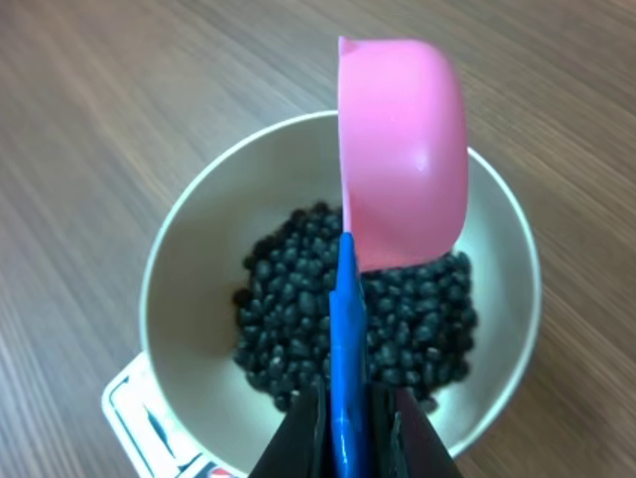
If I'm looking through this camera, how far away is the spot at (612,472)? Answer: About 23.2 cm.
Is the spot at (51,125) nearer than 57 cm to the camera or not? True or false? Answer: true
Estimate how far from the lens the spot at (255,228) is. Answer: Close to 27.0 cm.
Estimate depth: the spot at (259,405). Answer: Its depth is about 23.7 cm.
